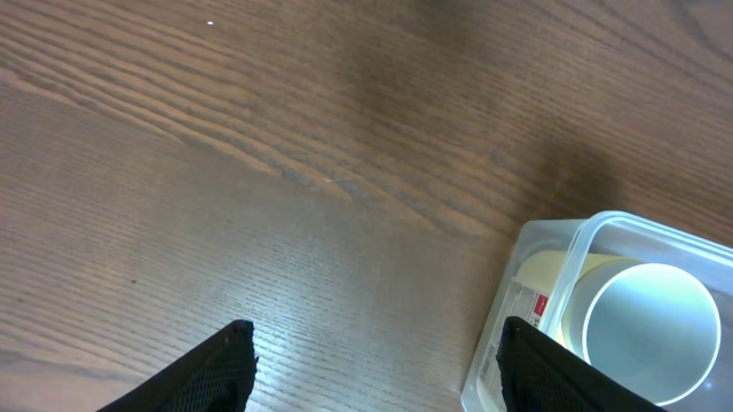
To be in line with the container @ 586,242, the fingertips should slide twelve centimetres right.
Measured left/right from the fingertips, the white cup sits seventeen centimetres right.
